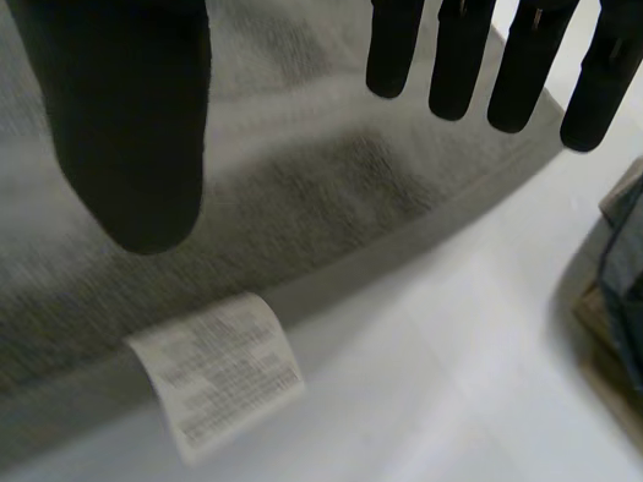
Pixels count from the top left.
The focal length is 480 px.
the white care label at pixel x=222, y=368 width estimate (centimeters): 5
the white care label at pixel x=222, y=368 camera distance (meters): 0.18
